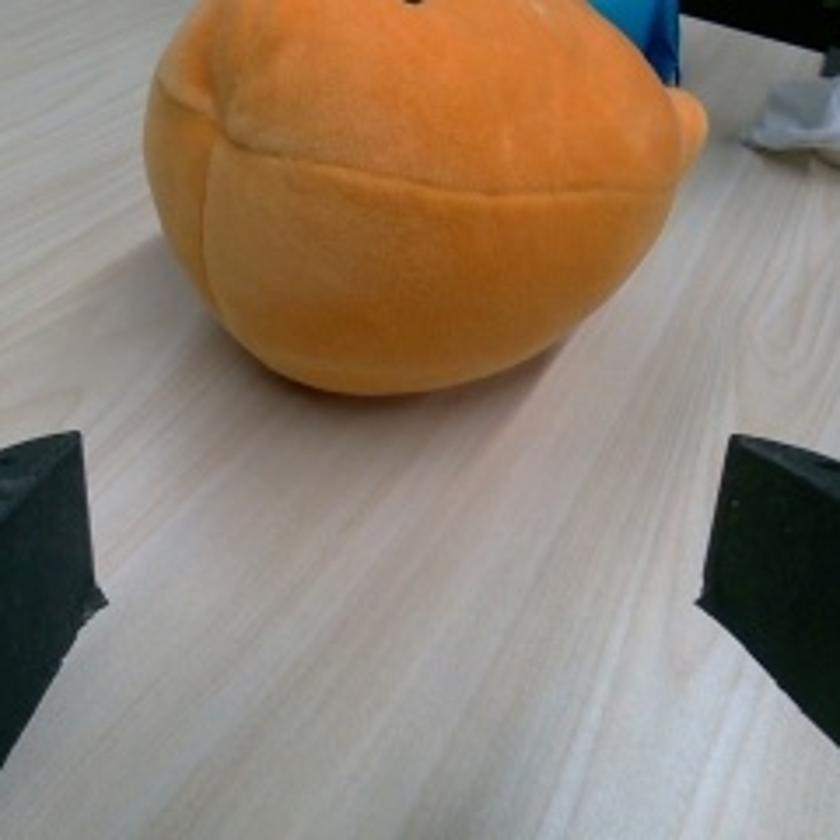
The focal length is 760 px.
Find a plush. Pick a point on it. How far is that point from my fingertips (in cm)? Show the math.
Where the fingertips would meet: at (397, 470), depth ~ 11.4 cm
Plush: at (414, 194), depth ~ 14.9 cm
Ahead = object depth - fingertip depth = 14.9 - 11.4 = 3.5 cm
Right of the fingertips ~ 0.7 cm
Down from the fingertips ~ -5.2 cm
Total distance = sqrt(ahead**2 + right**2 + down**2) = sqrt(3.5**2 + 0.7**2 + (-5.2)**2) = 6.3 cm
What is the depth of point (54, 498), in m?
0.086
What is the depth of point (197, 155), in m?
0.162
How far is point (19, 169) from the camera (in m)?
0.289
